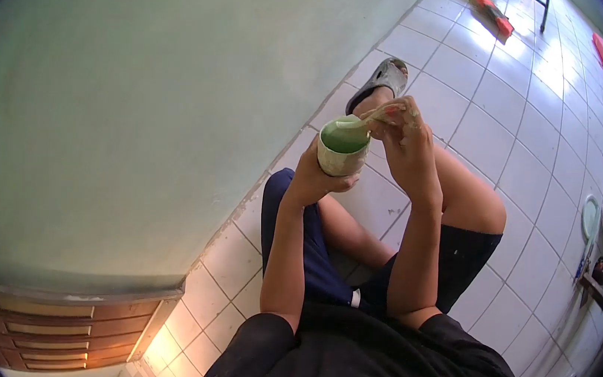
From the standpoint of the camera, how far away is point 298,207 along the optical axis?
1.373 feet

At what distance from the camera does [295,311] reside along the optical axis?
405 mm

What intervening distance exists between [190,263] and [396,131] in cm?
84.8

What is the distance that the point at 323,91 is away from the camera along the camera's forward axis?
71.3 centimetres

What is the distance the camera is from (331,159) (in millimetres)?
361

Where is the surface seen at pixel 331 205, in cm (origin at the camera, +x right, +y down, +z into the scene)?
(7.3, 4.0, 54.7)

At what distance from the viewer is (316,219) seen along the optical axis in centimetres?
53.6

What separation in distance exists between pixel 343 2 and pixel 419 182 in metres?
0.59

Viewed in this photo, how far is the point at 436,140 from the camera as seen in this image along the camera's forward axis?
622mm

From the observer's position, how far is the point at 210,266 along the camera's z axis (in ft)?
2.52

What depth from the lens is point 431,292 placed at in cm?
32.2

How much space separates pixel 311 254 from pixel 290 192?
0.571 feet

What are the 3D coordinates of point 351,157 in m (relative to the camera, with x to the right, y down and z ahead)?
(0.080, -0.049, 0.355)

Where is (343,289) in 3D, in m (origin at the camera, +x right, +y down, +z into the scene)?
(0.097, 0.233, 0.485)

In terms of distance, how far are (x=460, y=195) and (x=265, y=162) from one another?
58.7 cm

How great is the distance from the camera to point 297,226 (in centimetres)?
42.3
